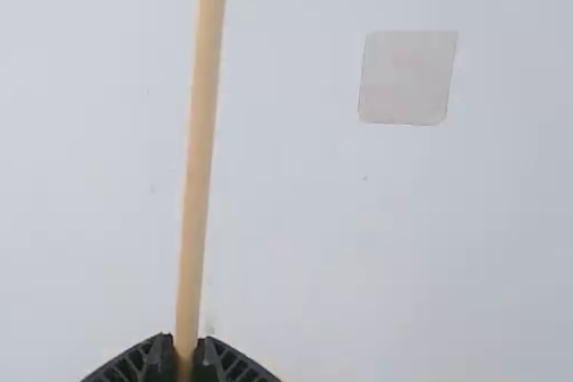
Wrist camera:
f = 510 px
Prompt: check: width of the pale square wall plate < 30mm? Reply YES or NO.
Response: NO.

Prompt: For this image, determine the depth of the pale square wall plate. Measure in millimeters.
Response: Approximately 333mm.

